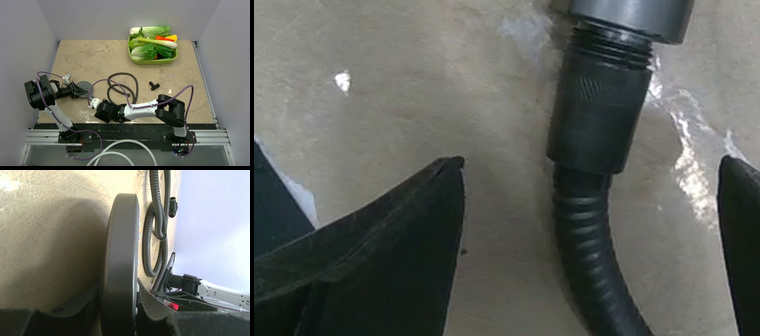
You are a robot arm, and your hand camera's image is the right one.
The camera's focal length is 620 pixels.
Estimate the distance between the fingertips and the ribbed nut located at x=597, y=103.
18mm.
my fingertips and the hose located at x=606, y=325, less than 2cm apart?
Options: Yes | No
No
